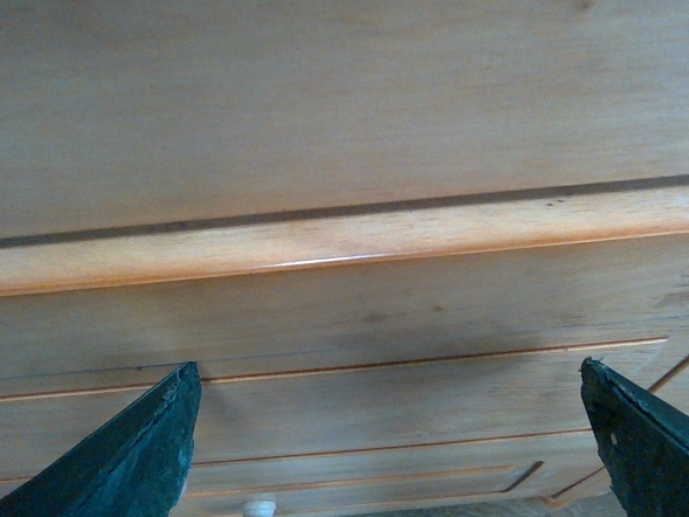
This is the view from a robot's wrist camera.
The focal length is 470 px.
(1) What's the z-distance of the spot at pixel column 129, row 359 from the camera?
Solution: The spot at pixel column 129, row 359 sits 3.7 inches from the camera.
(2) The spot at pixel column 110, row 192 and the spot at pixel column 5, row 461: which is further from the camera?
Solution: Of the spot at pixel column 110, row 192 and the spot at pixel column 5, row 461, the one farther from the camera is the spot at pixel column 5, row 461.
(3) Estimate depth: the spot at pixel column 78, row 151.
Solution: The distance from the camera to the spot at pixel column 78, row 151 is 2.4 inches.
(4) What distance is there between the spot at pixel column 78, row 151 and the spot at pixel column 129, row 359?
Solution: The estimated distance from the spot at pixel column 129, row 359 to the spot at pixel column 78, row 151 is 1.9 inches.
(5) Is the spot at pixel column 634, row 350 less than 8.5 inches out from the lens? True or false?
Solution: true
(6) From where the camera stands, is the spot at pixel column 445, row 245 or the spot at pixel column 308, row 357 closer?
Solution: Between the spot at pixel column 445, row 245 and the spot at pixel column 308, row 357, the lens is nearest to the spot at pixel column 445, row 245.
